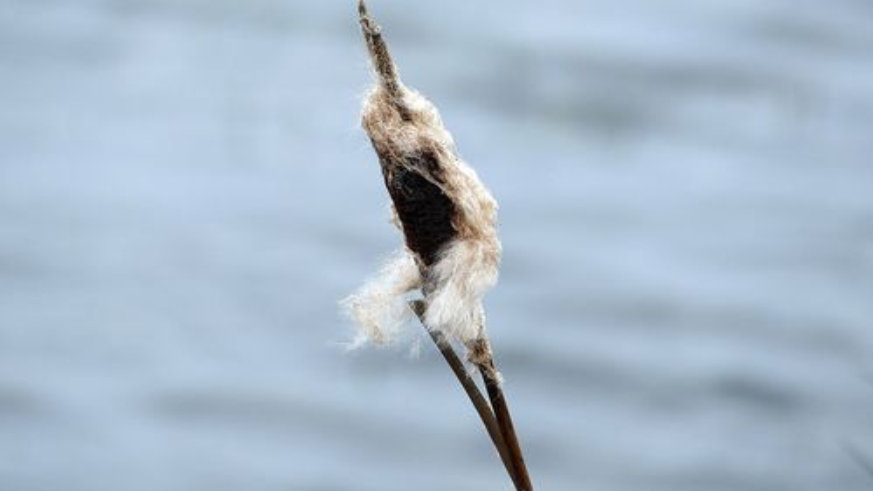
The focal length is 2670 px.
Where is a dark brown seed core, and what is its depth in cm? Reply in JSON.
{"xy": [419, 205], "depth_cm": 130.8}
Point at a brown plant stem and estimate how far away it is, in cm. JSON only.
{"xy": [470, 394], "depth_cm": 134.0}
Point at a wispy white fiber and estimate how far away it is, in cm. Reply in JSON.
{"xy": [383, 301], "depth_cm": 141.6}
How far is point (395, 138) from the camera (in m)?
1.325
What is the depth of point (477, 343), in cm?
134.2
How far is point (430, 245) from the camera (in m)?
1.324
